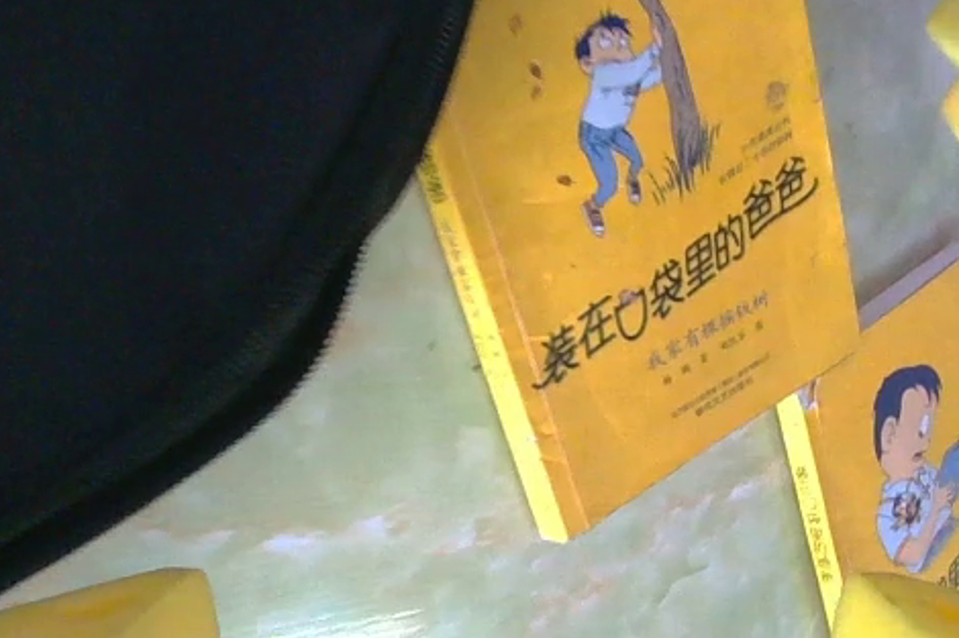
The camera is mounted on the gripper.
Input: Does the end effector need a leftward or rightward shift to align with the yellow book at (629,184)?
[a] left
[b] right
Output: b
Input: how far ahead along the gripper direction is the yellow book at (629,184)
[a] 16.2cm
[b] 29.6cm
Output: a
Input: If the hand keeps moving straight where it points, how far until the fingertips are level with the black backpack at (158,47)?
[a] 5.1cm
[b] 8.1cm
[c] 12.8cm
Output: b
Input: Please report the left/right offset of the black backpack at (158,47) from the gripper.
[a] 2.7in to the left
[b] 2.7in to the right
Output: a
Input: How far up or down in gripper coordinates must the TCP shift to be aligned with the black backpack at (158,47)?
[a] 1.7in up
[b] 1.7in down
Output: a
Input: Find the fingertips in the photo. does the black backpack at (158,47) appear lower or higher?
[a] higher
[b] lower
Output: a
